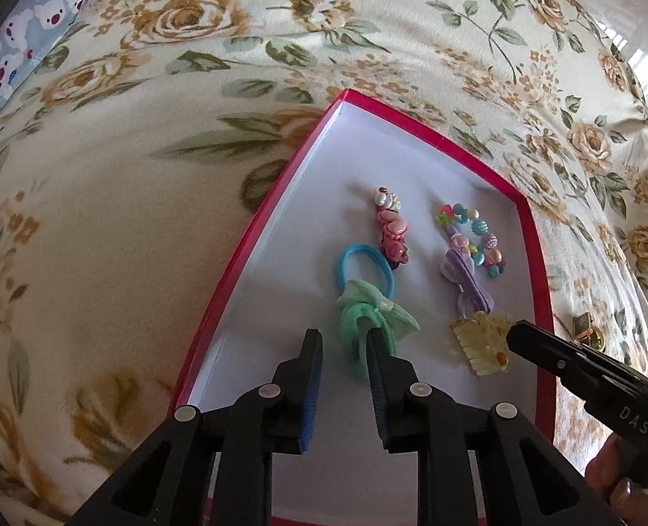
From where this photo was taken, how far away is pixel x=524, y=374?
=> 18.1 cm
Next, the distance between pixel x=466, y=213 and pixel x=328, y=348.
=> 16.9 cm
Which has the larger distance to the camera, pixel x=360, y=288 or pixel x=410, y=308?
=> Pixel x=410, y=308
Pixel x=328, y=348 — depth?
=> 15.8 cm
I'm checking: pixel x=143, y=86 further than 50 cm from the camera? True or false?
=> False
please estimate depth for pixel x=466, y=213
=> 22.7 cm
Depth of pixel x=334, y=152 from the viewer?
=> 23.1 cm
